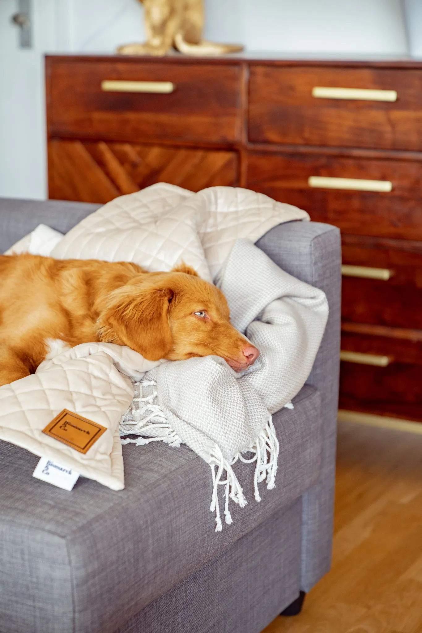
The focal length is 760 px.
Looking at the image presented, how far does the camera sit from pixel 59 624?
1.10 metres

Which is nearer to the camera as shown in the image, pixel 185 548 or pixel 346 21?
pixel 185 548

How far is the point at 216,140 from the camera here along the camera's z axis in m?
2.86

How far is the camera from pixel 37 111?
13.0ft

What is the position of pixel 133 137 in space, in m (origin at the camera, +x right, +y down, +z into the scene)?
(-0.31, -0.71, 2.99)

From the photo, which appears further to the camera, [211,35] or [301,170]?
[211,35]

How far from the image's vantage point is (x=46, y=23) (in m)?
3.77

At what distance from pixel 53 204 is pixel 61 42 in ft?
6.52

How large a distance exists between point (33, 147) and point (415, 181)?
223 centimetres

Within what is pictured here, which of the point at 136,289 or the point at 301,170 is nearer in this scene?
the point at 136,289

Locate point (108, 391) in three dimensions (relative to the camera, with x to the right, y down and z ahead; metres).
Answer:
(-0.19, 0.14, 1.39)

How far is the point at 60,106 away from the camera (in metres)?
3.10

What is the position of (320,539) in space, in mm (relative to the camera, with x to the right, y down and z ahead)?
(269, 548, 1865)

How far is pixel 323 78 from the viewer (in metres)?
2.63

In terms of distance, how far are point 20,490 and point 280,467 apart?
0.57 meters

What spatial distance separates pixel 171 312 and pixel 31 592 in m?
0.65

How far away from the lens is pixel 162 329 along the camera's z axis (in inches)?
60.4

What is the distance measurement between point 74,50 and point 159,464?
3.04m

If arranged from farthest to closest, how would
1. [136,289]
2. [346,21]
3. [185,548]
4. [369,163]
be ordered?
[346,21]
[369,163]
[136,289]
[185,548]

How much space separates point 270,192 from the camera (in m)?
2.81

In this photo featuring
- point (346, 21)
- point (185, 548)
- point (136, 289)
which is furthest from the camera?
point (346, 21)

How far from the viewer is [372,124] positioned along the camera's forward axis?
2.60m

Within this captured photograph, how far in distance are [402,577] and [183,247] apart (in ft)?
3.46
